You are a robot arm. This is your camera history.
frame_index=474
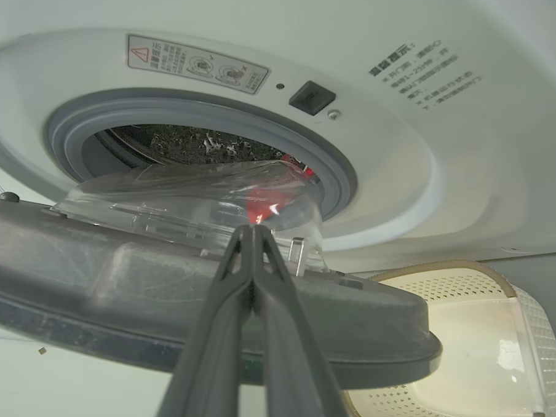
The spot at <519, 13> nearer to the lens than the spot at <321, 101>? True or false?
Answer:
True
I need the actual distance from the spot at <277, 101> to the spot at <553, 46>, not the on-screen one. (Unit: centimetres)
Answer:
13.2
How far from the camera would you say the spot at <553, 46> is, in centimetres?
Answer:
12.4
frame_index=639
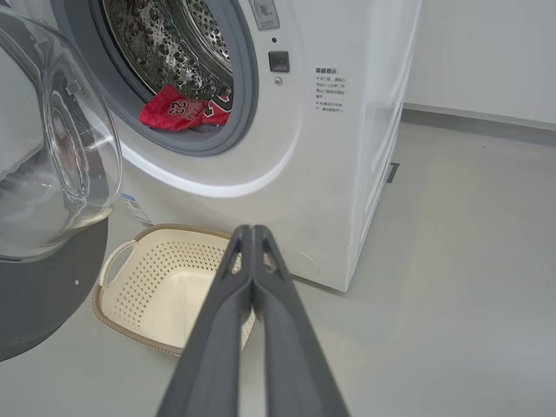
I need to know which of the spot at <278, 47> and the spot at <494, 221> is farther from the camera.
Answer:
spot at <494, 221>
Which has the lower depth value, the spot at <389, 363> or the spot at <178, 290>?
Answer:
spot at <389, 363>
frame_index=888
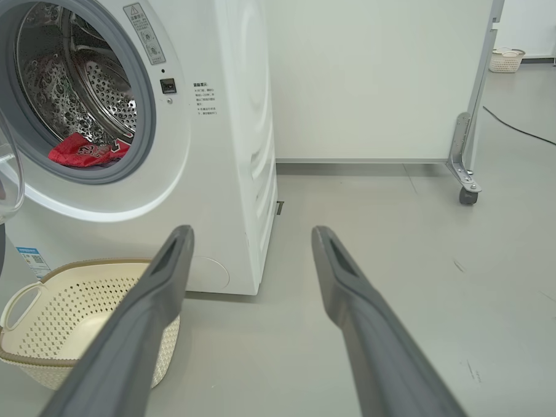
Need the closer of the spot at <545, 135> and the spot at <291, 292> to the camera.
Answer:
spot at <291, 292>
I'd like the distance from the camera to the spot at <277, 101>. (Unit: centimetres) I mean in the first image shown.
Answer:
20.5
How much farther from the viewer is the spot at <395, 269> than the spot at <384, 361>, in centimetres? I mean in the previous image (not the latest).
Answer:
12.9
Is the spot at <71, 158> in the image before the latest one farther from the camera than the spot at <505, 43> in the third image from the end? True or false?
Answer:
True
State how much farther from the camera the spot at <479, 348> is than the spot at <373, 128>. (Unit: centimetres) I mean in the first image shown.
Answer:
24.3
